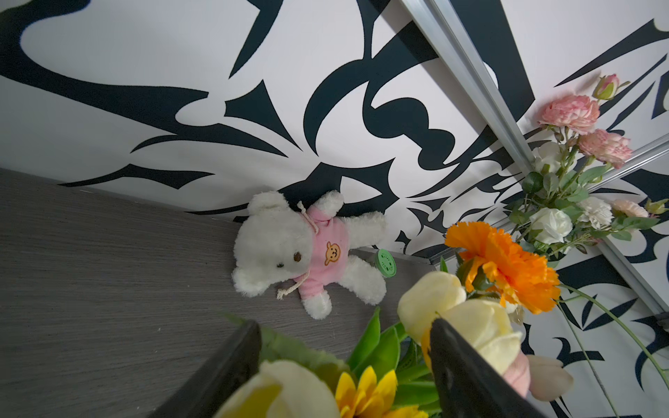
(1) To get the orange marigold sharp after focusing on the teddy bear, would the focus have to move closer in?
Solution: yes
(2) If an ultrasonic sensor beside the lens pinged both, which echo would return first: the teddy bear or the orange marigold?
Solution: the orange marigold
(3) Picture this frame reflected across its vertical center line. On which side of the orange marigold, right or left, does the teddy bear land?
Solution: right
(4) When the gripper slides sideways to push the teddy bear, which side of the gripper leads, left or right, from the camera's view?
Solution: left
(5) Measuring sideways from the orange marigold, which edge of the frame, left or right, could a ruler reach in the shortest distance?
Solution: right
